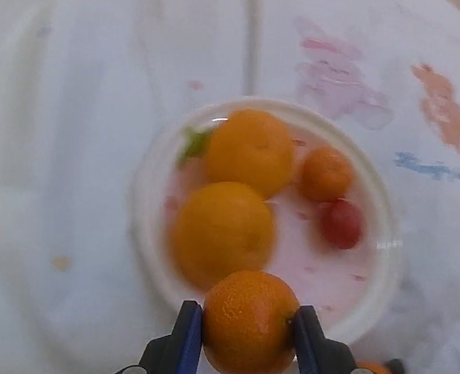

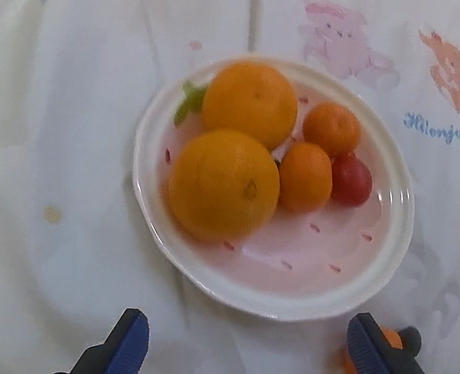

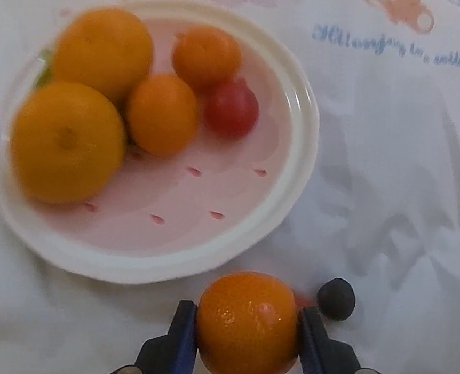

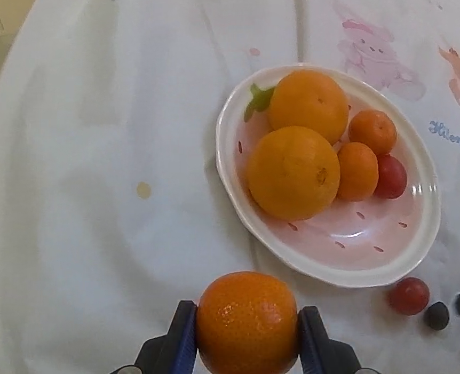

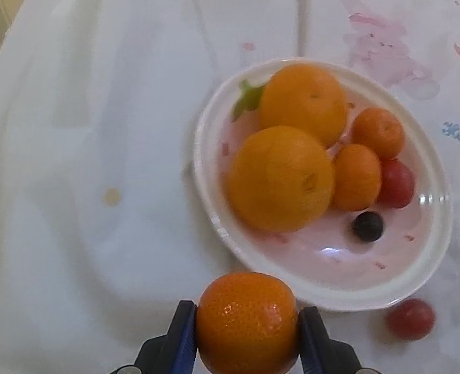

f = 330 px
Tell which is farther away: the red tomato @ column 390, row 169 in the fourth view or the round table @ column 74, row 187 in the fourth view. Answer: red tomato
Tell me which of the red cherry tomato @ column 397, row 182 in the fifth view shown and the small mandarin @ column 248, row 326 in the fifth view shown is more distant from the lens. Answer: red cherry tomato
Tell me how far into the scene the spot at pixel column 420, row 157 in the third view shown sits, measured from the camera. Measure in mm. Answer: 213
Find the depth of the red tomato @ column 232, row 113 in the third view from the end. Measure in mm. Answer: 185
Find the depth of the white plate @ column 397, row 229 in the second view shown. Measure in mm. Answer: 211
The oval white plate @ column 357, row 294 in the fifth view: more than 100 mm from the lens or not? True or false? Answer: true
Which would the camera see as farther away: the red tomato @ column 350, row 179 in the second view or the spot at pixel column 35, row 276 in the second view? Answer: red tomato @ column 350, row 179 in the second view
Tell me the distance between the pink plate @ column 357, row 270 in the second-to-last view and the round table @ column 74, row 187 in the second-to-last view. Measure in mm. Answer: 192
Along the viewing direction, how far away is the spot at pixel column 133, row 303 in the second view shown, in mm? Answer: 165
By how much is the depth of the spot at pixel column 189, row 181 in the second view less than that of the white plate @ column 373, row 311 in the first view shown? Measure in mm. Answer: 36
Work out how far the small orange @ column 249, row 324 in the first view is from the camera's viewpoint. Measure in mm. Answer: 107
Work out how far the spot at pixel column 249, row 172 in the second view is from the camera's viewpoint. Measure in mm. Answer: 166
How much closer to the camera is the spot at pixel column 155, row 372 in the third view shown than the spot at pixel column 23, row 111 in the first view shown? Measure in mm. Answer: 113
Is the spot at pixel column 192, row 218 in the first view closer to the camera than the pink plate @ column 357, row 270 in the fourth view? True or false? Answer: true
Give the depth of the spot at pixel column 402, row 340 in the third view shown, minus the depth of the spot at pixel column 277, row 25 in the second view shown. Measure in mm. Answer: -124
